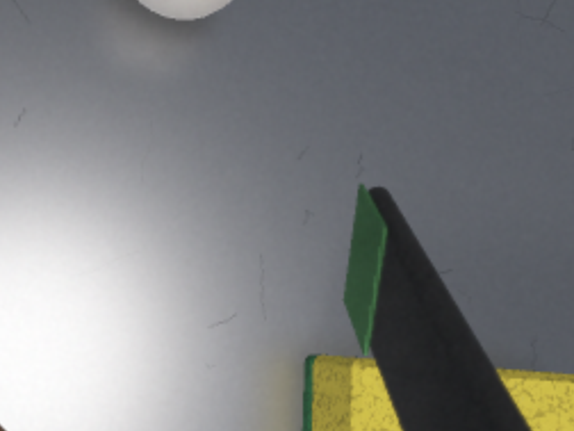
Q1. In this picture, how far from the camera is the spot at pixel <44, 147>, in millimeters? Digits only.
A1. 212

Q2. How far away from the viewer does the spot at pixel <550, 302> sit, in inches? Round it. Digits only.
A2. 10

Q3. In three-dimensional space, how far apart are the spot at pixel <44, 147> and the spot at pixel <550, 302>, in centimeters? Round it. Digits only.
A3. 17

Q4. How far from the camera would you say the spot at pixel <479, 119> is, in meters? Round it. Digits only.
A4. 0.27

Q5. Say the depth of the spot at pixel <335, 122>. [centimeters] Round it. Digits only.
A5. 25

